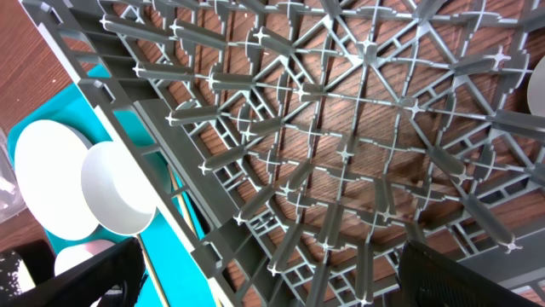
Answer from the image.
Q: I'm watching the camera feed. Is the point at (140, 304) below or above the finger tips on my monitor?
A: below
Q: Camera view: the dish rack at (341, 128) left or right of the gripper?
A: right
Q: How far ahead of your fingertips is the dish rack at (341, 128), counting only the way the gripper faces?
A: 19.2 centimeters
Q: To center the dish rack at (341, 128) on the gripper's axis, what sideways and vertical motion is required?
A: 7.1 centimeters right / 2.3 centimeters down
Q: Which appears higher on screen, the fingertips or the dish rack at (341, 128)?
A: the dish rack at (341, 128)
